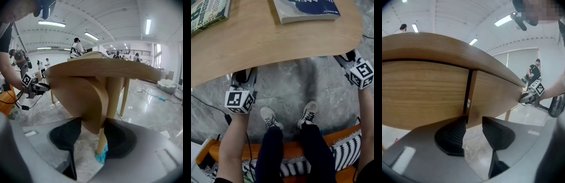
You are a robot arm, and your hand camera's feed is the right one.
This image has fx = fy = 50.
(1) Find the depth of the spot at [508, 51].
Solution: Around 8.0 feet
(2) Find the depth of the spot at [490, 50].
Solution: Around 11.0 feet
(3) Find the depth of the spot at [502, 51].
Solution: Around 8.9 feet
(4) Find the depth of the spot at [516, 57].
Solution: Around 7.1 feet
(5) Find the depth of the spot at [463, 41].
Solution: Around 8.5 feet
(6) Find the depth of the spot at [468, 136].
Solution: Around 1.2 feet
(7) If I'm looking through this camera, how far away is the spot at [472, 42]?
Solution: Around 7.8 feet
(8) Next, the distance between the spot at [502, 51] and the spot at [468, 136].
Solution: Around 13.9 feet
